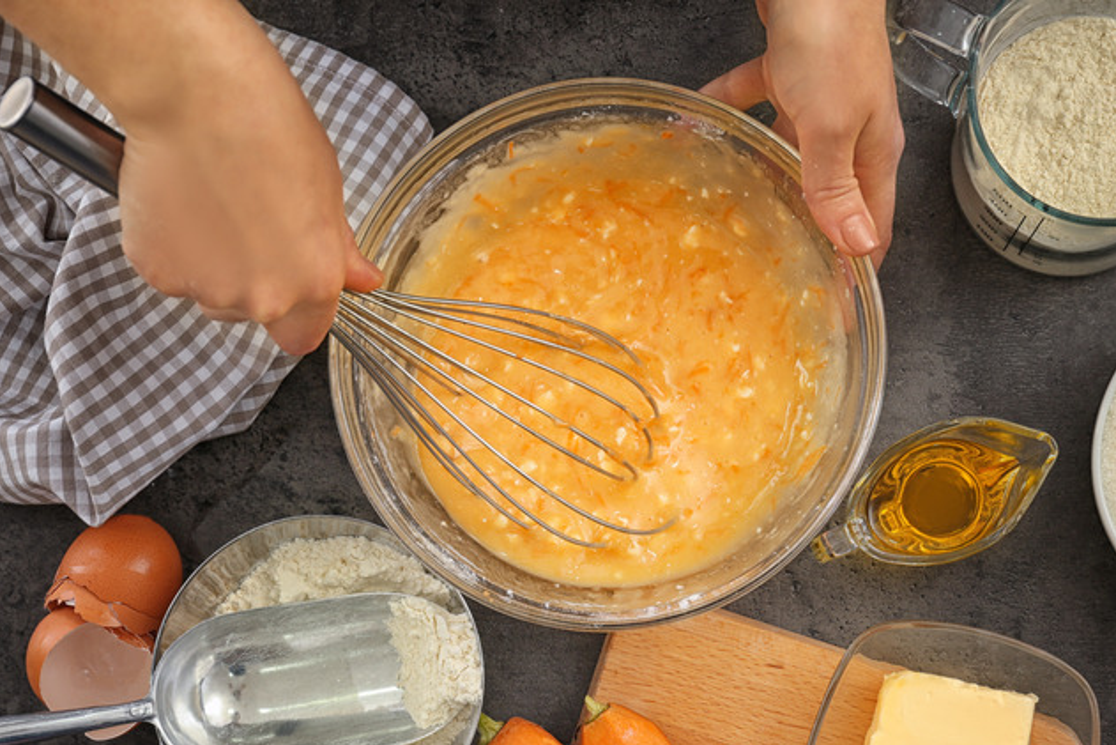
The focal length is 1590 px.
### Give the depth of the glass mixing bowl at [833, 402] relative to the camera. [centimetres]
61.1 cm

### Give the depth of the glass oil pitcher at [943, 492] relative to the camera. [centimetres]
66.4 cm

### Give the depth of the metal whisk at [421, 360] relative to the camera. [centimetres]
55.6 cm

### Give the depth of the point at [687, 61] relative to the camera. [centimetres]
66.6 cm

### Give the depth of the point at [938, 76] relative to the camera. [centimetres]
62.3 cm

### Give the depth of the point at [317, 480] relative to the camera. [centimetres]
67.1 cm

